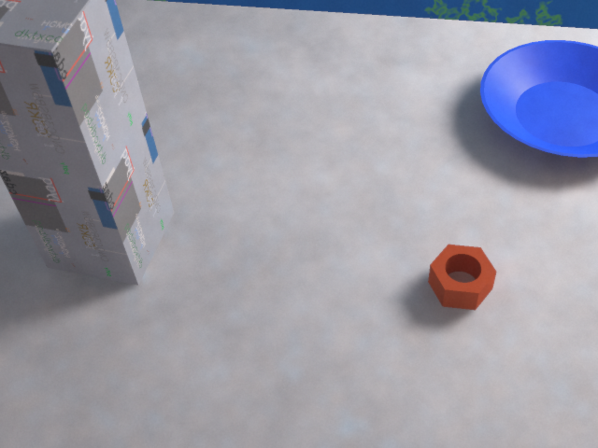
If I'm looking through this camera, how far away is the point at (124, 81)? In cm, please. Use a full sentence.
From the lens, the point at (124, 81) is about 48.5 centimeters away.
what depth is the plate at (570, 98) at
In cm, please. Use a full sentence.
The camera is separated from the plate at (570, 98) by 65.1 centimeters.
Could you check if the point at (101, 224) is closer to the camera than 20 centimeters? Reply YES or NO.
NO.
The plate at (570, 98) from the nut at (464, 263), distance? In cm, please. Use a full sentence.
Taking depth into account, the plate at (570, 98) and the nut at (464, 263) are 20.5 centimeters apart.
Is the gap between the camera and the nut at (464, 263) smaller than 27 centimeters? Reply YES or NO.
NO.
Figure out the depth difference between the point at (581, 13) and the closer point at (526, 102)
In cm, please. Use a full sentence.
The additional distance from the camera to the point at (581, 13), beyond the point at (526, 102), is 22.8 centimeters.
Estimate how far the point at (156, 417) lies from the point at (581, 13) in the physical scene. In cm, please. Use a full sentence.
Measured in 3D, the distance from the point at (581, 13) to the point at (156, 417) is 66.4 centimeters.
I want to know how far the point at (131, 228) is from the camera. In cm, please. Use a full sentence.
The distance between the camera and the point at (131, 228) comes out to 53.0 centimeters.
